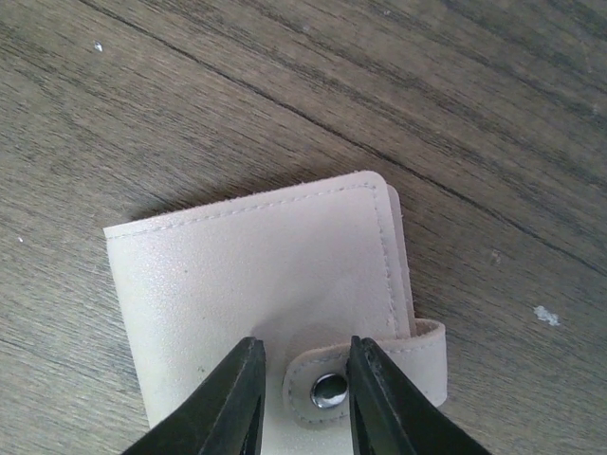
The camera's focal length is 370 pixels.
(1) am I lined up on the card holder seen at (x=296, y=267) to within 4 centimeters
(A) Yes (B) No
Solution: A
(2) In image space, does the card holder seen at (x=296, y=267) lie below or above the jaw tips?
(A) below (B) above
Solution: B
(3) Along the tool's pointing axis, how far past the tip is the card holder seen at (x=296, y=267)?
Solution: 0.7 centimeters
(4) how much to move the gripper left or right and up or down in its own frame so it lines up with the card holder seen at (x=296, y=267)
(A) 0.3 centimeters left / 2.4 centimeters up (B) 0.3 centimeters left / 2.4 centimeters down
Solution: A
